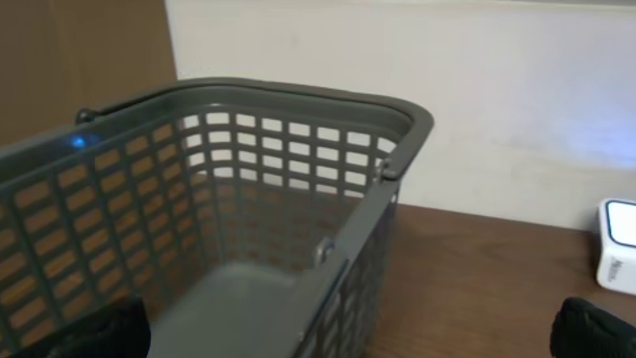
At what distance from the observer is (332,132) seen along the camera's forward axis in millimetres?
462

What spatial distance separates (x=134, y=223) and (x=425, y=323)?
0.365 m

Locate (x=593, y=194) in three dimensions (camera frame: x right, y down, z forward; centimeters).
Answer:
(45.6, 2.6, 66.5)

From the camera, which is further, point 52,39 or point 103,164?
point 52,39

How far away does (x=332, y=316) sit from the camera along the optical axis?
0.884 feet

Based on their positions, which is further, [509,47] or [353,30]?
[353,30]

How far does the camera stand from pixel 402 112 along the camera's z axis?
0.402 m

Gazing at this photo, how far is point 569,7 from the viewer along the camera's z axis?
0.563 meters

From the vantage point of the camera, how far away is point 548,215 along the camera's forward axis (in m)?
0.707

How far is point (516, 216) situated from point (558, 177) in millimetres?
100

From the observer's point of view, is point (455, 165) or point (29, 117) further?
point (455, 165)

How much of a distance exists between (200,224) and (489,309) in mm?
395

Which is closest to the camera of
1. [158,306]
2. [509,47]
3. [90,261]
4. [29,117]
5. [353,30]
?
[90,261]

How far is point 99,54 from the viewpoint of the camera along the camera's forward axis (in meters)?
0.641

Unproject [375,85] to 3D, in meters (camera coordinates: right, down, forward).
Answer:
(0.098, -0.159, 0.710)

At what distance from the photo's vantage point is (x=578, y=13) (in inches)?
22.15

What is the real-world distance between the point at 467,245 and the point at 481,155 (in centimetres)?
15.5

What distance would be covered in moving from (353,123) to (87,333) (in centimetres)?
37.2

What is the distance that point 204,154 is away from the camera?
1.683ft

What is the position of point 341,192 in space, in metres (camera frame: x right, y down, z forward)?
(0.027, 0.014, 0.470)

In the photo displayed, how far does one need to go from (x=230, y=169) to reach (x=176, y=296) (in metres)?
0.167

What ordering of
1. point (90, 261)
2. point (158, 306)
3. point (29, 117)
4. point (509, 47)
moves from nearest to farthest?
point (90, 261), point (158, 306), point (29, 117), point (509, 47)

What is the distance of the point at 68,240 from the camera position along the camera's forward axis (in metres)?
0.378
